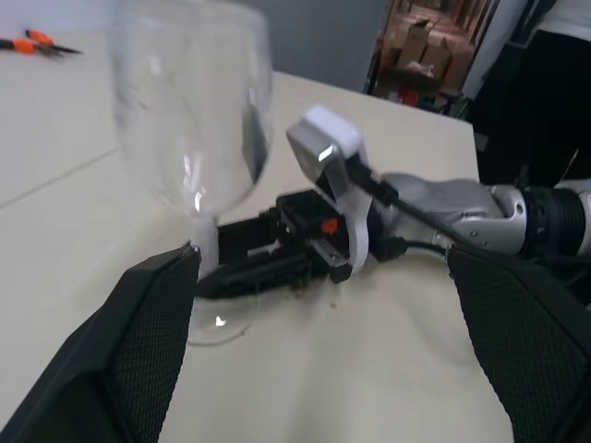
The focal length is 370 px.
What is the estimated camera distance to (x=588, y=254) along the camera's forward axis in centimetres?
26.6

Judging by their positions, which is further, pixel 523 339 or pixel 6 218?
pixel 6 218

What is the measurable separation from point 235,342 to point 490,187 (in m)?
0.235

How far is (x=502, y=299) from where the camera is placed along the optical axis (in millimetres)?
78

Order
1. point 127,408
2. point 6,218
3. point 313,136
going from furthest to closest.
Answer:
point 6,218
point 313,136
point 127,408

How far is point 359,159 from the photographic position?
0.196 meters

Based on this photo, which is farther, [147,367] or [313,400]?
[313,400]

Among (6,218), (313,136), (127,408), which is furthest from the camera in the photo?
(6,218)

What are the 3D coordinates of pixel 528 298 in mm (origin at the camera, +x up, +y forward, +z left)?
(-15, 70, -46)

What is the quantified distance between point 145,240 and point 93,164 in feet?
0.447

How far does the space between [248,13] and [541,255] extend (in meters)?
0.262

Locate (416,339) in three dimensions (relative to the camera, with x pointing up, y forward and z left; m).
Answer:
(-0.086, 0.265, -0.088)

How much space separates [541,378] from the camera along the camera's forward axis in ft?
0.216

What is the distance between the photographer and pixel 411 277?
1.043 feet

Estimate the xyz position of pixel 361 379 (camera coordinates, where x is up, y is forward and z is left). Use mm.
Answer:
(-101, 231, -42)

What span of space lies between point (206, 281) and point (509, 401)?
0.177 m

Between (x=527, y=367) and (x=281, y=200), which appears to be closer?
(x=527, y=367)

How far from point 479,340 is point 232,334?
0.182 m

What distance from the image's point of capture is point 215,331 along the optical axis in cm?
23.9

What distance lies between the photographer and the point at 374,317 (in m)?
0.274

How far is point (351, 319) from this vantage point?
0.882 feet

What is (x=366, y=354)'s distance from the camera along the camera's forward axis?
24.7cm
